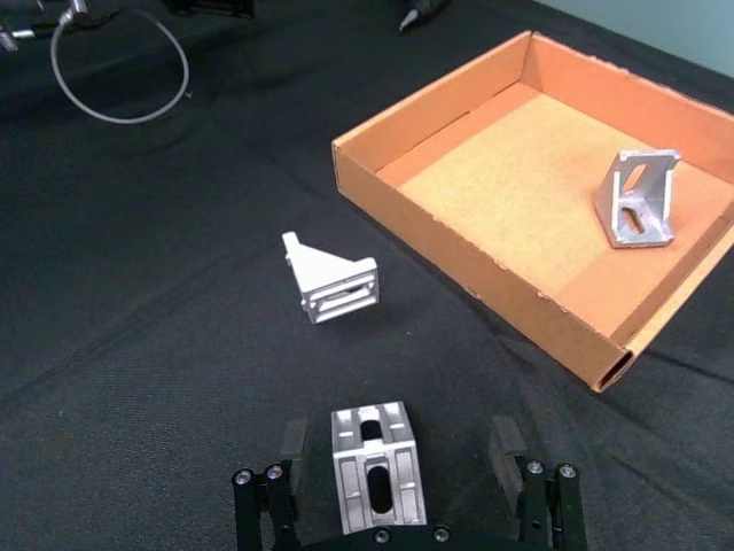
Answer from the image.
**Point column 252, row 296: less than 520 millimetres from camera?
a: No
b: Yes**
b

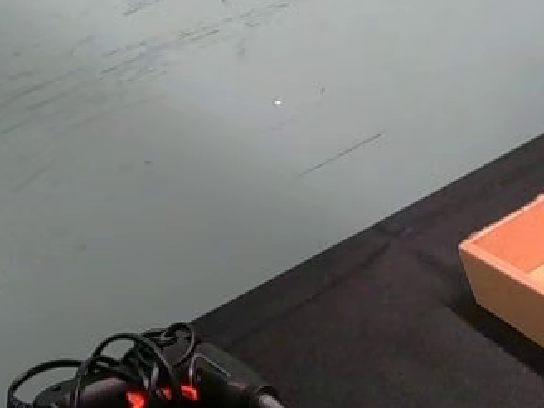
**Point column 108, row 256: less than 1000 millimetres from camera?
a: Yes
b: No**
a

